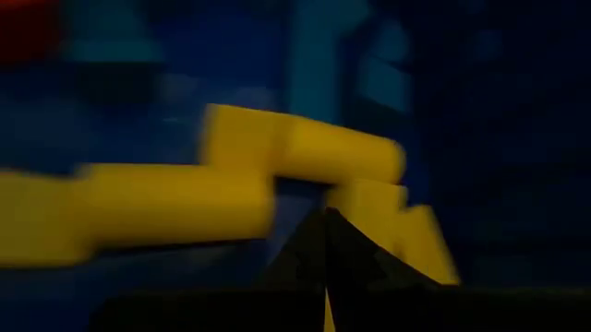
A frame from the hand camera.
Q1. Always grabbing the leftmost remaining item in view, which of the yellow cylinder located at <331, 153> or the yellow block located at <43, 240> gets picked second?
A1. the yellow cylinder

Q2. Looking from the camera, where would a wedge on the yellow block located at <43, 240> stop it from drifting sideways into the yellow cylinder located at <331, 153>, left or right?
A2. right

